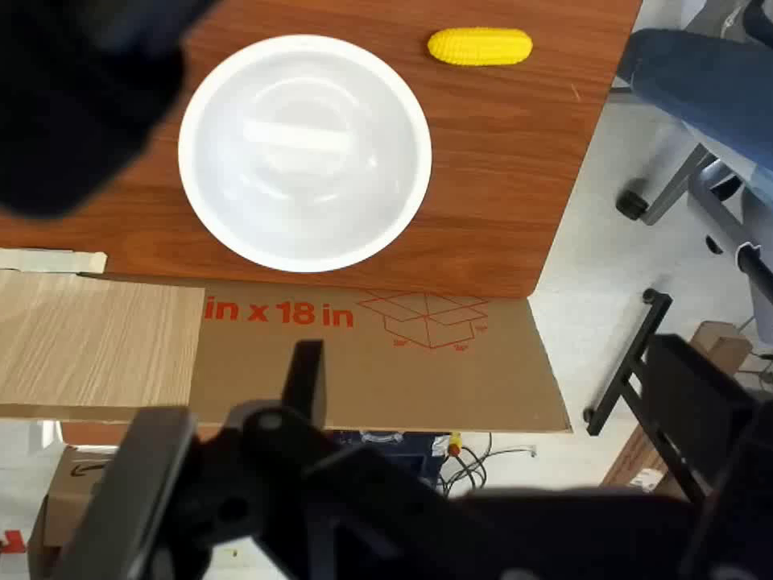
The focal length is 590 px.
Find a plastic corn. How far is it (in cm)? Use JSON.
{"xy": [481, 47], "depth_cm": 49.9}
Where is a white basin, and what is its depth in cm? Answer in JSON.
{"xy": [304, 162], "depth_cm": 55.5}
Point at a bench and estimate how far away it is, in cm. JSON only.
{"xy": [498, 177], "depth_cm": 59.4}
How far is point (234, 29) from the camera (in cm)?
49.1
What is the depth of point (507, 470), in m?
2.156
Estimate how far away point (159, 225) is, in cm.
58.5
